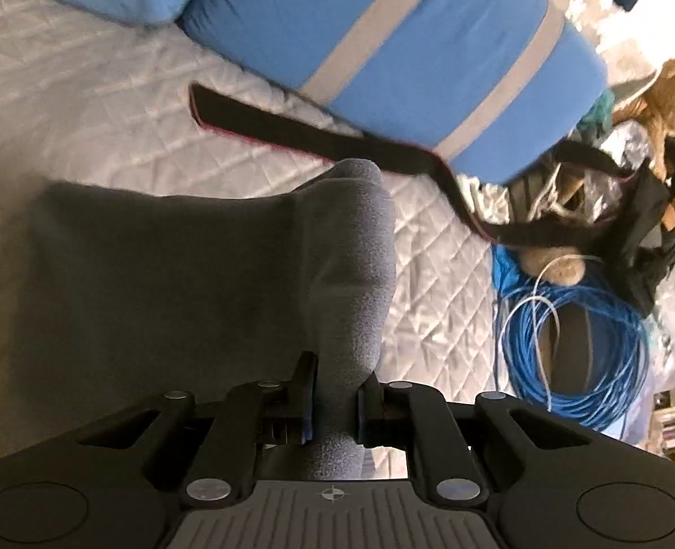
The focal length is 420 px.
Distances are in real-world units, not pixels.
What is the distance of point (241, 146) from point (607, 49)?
2.174 ft

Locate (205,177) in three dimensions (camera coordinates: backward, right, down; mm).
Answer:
(-402, -132, -96)

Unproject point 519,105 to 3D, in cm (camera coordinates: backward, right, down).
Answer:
(-54.4, 26.7, -24.5)

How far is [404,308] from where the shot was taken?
1.687 ft

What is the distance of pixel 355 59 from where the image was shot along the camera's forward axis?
0.464 m

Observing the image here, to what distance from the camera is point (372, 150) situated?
535 mm

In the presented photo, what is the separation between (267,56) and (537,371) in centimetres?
62.1

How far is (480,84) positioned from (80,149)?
487mm

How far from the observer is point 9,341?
0.236m

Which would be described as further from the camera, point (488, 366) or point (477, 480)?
point (488, 366)

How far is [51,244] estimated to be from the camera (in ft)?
0.835

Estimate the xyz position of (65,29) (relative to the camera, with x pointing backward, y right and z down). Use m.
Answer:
(-0.324, -0.288, -0.258)

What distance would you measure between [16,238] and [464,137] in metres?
0.568

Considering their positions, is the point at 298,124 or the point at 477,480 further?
the point at 298,124

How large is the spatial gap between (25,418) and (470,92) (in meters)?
0.606

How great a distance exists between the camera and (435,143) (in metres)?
0.581

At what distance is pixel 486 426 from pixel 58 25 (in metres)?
0.501

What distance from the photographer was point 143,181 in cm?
35.3

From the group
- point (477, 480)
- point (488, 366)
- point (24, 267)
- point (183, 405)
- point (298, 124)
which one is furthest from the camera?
point (488, 366)

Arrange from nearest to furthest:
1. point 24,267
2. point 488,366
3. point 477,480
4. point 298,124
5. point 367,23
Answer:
point 477,480 < point 24,267 < point 367,23 < point 298,124 < point 488,366

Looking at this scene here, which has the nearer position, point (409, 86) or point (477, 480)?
point (477, 480)

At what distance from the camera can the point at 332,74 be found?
1.565 feet

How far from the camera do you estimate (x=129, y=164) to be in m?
0.345
